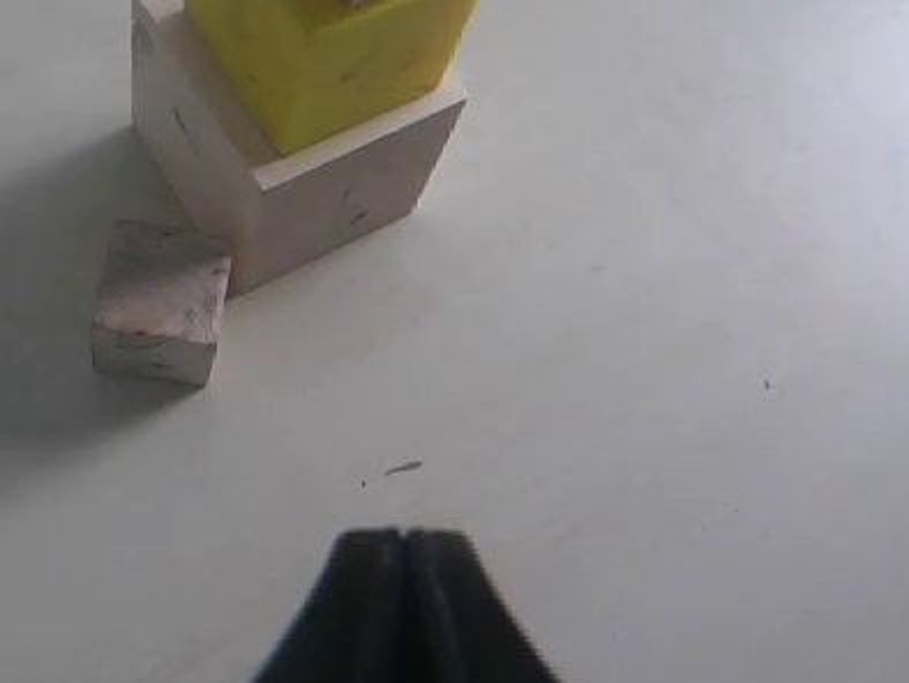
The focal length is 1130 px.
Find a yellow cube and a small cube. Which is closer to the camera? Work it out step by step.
Yellow cube: pixel (317, 65), depth ≈ 30.6 cm
Small cube: pixel (162, 289), depth ≈ 36.0 cm
Comparison: 30.6 < 36.0
Closer: yellow cube
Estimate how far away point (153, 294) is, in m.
0.359
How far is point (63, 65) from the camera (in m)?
0.430
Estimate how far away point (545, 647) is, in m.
0.381
